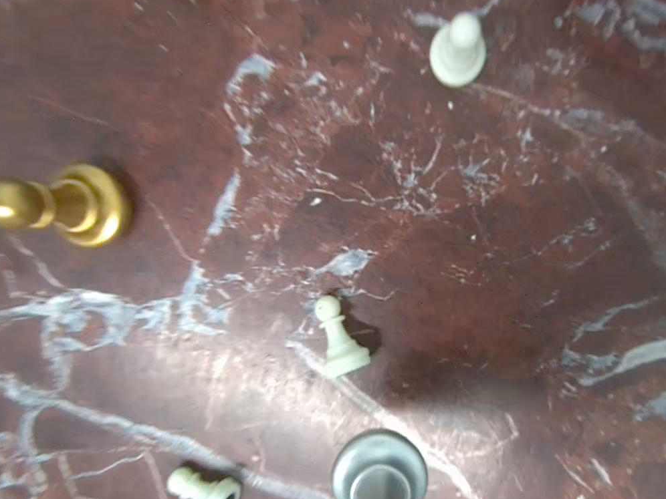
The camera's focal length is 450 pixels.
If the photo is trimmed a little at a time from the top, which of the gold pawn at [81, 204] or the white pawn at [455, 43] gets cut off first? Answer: The white pawn.
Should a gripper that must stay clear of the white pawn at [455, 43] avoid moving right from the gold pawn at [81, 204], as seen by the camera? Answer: Yes.
